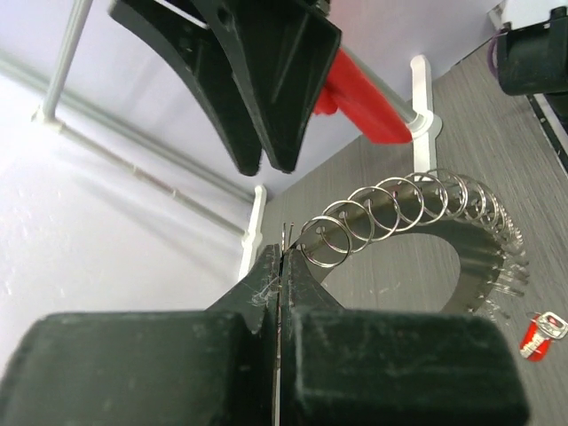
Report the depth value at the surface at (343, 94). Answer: About 42.4 cm
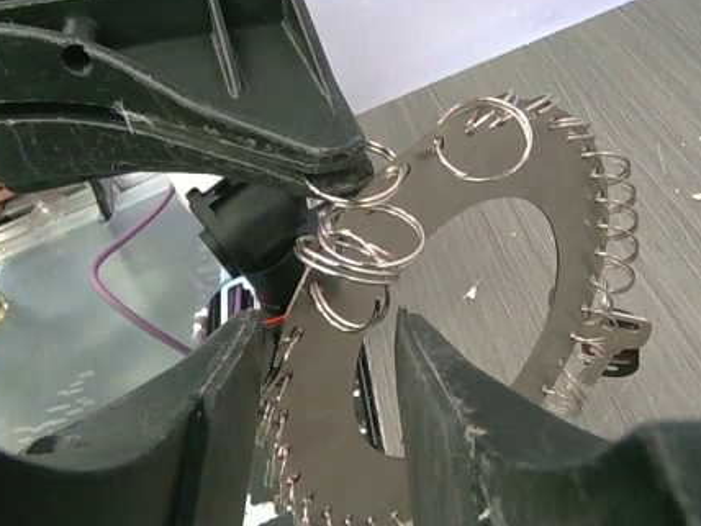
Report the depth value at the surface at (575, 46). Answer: About 70.6 cm
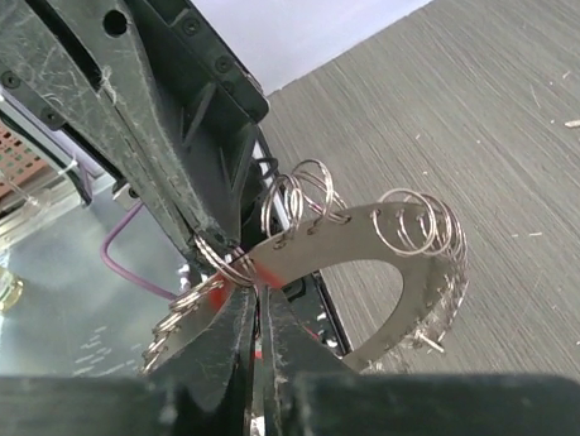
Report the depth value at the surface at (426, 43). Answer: About 68.0 cm
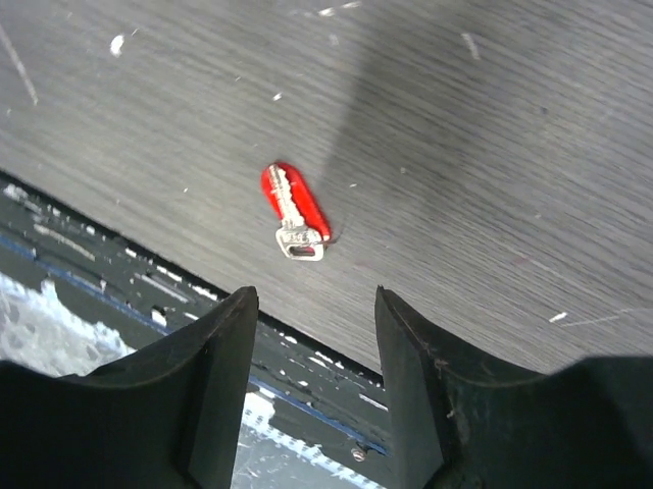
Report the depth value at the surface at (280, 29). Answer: About 15.1 cm
